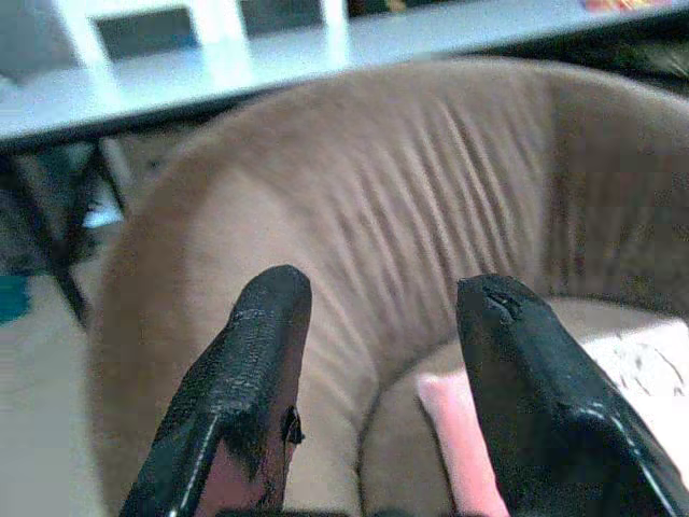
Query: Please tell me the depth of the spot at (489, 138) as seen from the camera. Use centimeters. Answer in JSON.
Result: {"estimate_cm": 59.4}
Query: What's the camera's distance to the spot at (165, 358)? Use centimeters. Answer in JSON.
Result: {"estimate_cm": 30.5}
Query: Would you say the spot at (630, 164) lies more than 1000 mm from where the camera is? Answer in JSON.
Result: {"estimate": false}
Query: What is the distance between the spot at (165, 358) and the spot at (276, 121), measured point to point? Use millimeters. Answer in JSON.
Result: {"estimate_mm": 307}
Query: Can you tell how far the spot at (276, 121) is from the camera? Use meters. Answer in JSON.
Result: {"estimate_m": 0.505}
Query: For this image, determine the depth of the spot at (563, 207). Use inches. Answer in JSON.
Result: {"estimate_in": 24.4}
